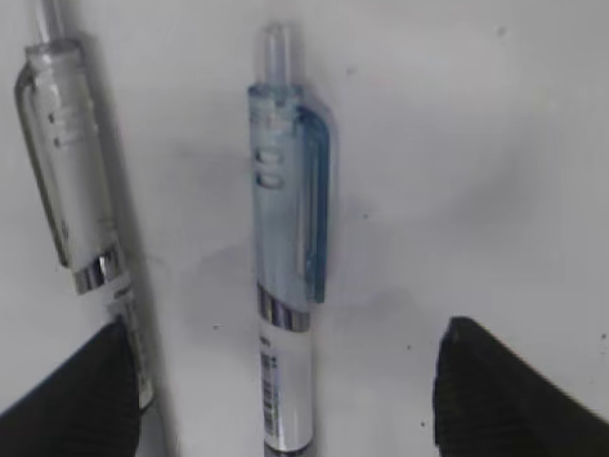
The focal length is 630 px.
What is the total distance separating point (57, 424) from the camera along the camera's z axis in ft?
0.28

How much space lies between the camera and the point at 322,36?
122 mm

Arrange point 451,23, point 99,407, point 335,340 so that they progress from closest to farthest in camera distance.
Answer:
1. point 99,407
2. point 451,23
3. point 335,340

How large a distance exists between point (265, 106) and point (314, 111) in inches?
0.47

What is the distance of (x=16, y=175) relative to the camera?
0.14 metres

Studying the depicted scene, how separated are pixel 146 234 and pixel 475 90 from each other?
0.08m

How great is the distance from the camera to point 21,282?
148 millimetres

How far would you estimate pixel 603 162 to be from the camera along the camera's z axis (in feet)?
0.42

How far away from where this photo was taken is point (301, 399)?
0.15 metres

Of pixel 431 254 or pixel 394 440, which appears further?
pixel 394 440

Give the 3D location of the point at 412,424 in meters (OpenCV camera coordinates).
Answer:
(0.026, 0.048, 0.157)

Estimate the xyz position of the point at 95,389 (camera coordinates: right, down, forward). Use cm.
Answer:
(-3.1, 2.4, 9.6)

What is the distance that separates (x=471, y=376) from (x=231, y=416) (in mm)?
78

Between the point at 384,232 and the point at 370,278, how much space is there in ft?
0.04

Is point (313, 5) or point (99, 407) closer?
point (99, 407)

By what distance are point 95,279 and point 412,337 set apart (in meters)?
0.07

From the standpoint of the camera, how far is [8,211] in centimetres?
14.1

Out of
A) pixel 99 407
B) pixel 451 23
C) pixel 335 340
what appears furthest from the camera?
pixel 335 340

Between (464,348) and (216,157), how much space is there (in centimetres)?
6.3

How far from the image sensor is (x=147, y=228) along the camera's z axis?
141 mm

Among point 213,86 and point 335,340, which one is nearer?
point 213,86

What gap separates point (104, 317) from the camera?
139mm

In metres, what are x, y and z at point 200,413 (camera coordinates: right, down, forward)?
(-0.026, 0.046, 0.160)
